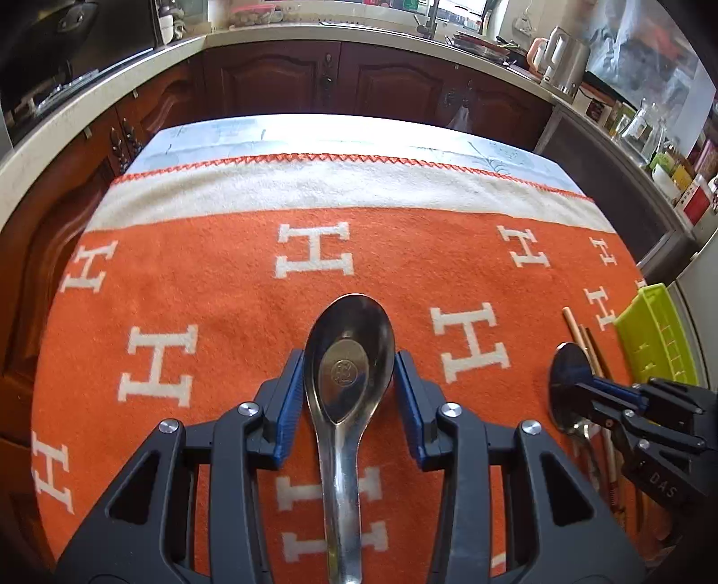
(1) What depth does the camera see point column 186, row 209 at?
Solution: 17.6 cm.
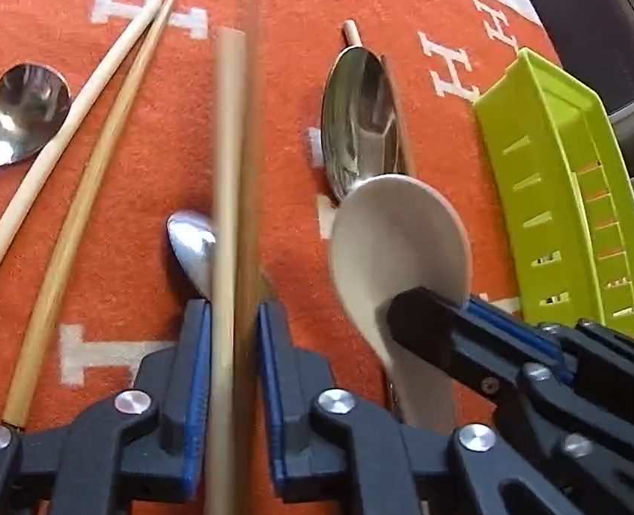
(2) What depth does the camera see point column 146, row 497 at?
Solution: 7.0 cm.
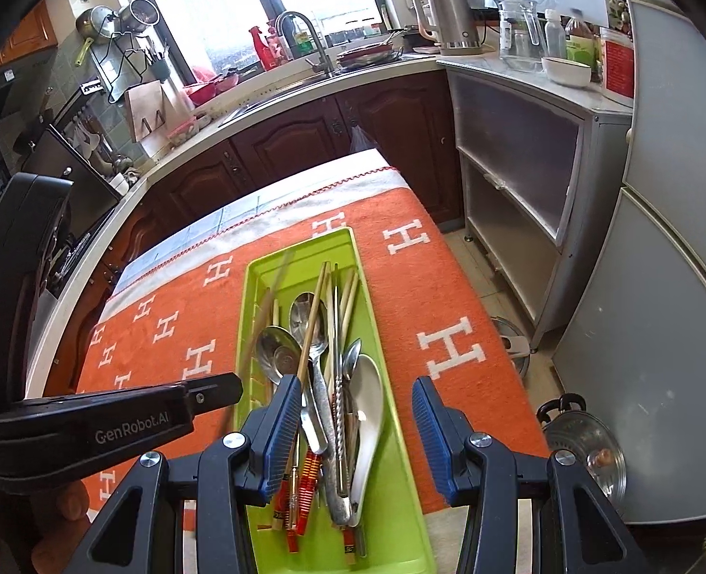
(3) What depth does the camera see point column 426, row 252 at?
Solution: 30.7 cm.
